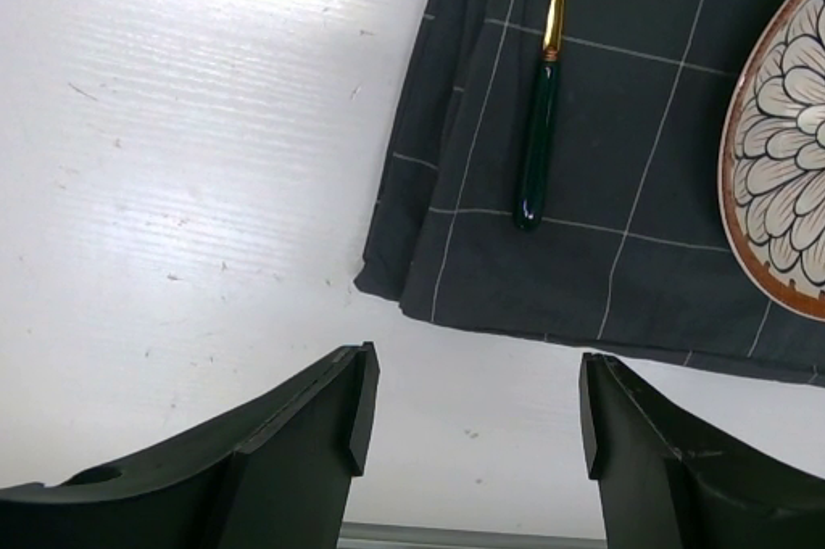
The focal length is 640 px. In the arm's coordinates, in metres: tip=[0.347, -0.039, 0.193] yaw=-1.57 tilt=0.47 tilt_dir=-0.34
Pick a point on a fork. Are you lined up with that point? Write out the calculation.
Fork: pixel (543, 81)
Going straight down, the gripper lands at: (428, 175)
Error right in the image ≈ 0.054 m
Error up in the image ≈ 0.043 m
Image right, in the arm's axes = (cos(yaw), sin(yaw)) = (cos(-1.57), sin(-1.57)) = (0.001, -1.000)
Image up, in the arm's axes = (-sin(yaw), cos(yaw)) = (1.000, 0.001)
Move = error right × image right + error up × image up = 0.054 × (0.001, -1.000) + 0.043 × (1.000, 0.001) = (0.043, -0.054) m
Target = tip + move = (0.347, -0.039) + (0.043, -0.054) = (0.390, -0.093) m
Length of the move = √(0.043² + (-0.054)²) = 0.069 m
Lined up (within 0.02 m)? 0.069 ≥ 0.02, so no
